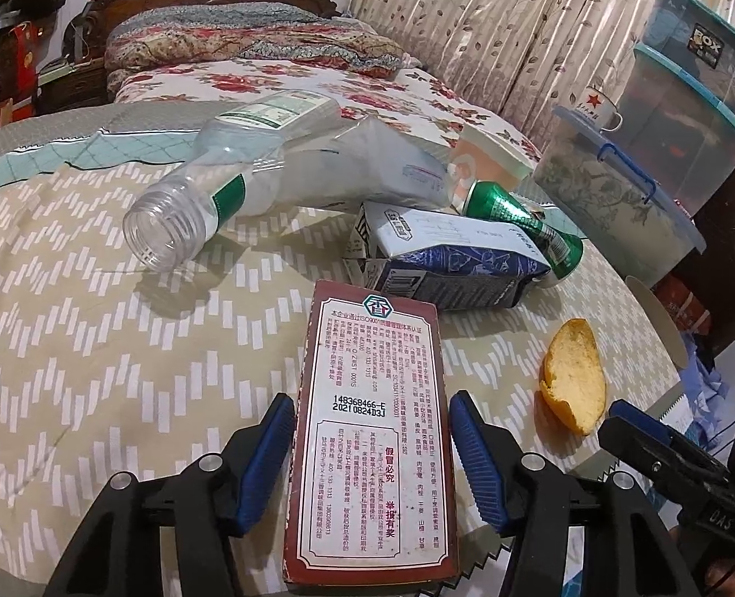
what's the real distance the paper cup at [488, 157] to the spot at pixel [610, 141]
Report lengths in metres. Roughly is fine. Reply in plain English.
Around 0.50m.
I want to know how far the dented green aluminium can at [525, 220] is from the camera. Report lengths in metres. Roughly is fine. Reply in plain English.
Maybe 0.21m.
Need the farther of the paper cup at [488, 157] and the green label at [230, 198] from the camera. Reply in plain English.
Looks like the paper cup.
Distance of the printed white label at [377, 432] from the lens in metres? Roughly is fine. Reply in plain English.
The depth is 0.11m.
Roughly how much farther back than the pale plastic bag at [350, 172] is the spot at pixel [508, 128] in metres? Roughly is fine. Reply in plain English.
1.01m.
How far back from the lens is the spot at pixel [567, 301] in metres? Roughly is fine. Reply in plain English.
Roughly 0.28m from the viewpoint.
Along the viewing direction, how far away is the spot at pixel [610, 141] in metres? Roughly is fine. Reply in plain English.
0.49m or so.
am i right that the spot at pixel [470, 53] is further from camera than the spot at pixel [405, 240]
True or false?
True
